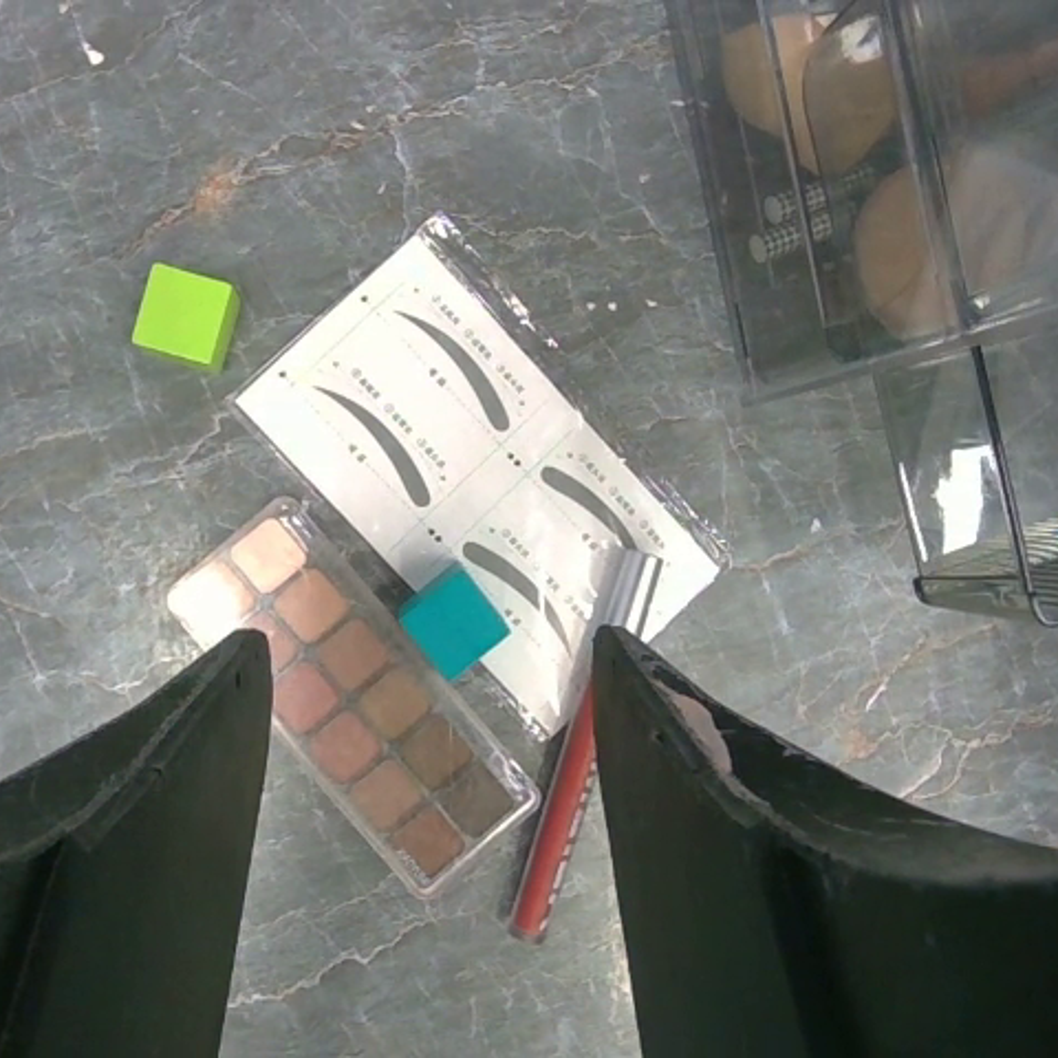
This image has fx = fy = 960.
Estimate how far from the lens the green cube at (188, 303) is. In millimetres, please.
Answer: 280 mm
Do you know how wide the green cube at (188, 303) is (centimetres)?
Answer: 2.7 cm
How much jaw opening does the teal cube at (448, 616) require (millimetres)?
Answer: 25 mm
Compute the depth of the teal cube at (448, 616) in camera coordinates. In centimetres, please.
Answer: 28.9 cm
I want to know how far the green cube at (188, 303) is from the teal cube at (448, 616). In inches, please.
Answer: 4.8 in
